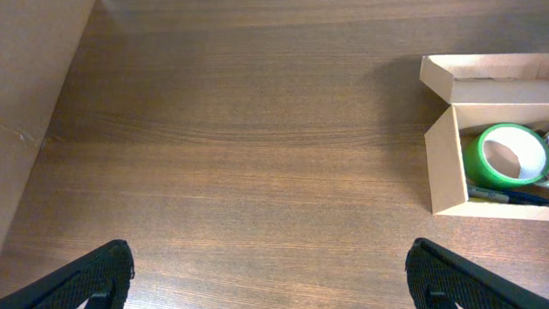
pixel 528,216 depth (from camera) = 377 millimetres
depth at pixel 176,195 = 494 millimetres
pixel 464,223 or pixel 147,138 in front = pixel 464,223
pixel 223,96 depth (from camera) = 552 millimetres
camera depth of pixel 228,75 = 569 millimetres
